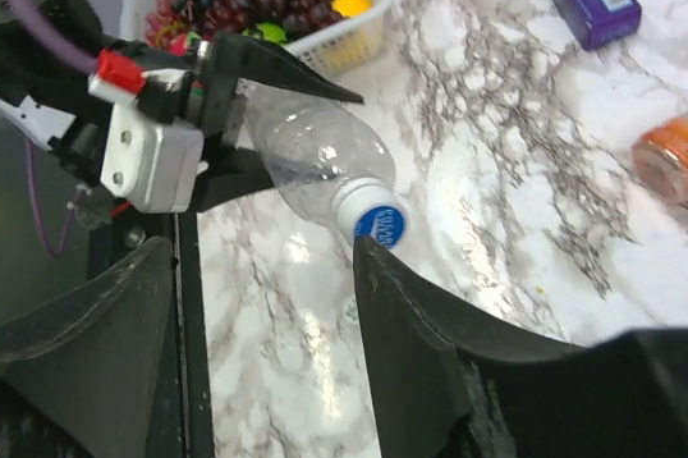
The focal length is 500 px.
A vertical partition drawn in the image halfway between the white cap at (371, 210) and the orange bottle at (660, 150) splits the picture in two. Which part holds the orange bottle at (660, 150): left or right?
right
If a sonar at the camera pinged, whose echo would come back last, the orange bottle at (660, 150) or the white cap at (371, 210)?
the orange bottle
If the column index for the orange bottle at (660, 150) were accidentally copied from the white cap at (371, 210), would it be too large or too small, with columns numbered left to right?
too small
Which would a tape measure from the camera show a smaller reading for, the orange bottle at (660, 150) or the white cap at (371, 210)?
the white cap
